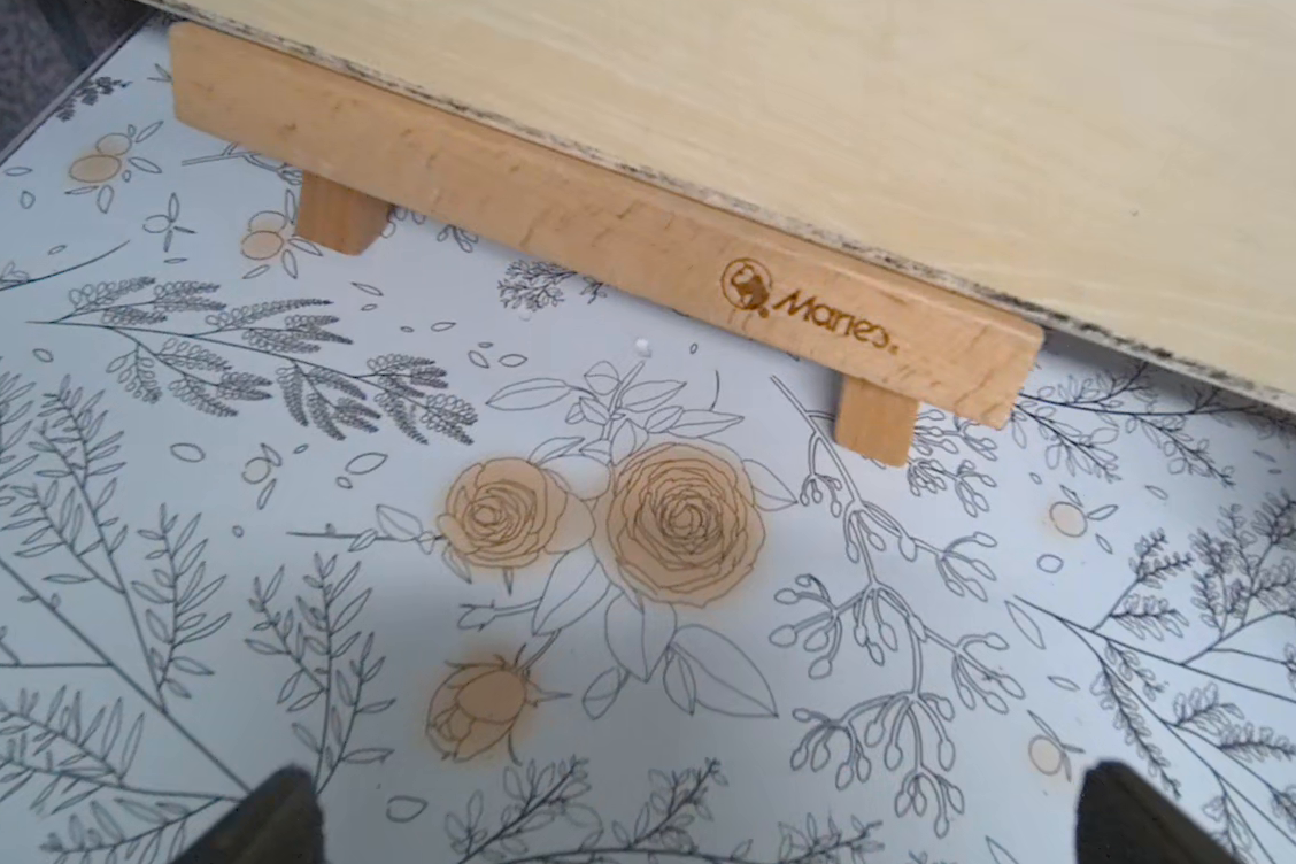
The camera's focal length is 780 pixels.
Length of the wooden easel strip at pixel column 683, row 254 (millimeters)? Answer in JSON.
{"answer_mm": 189}

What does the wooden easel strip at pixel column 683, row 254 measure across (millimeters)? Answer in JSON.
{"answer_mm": 21}

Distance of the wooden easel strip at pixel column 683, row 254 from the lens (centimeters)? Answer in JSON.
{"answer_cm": 15.6}

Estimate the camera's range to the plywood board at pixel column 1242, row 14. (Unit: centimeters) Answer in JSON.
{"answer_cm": 13.1}

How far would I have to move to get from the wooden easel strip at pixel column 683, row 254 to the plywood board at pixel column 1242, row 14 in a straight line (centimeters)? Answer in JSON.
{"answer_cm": 10.4}

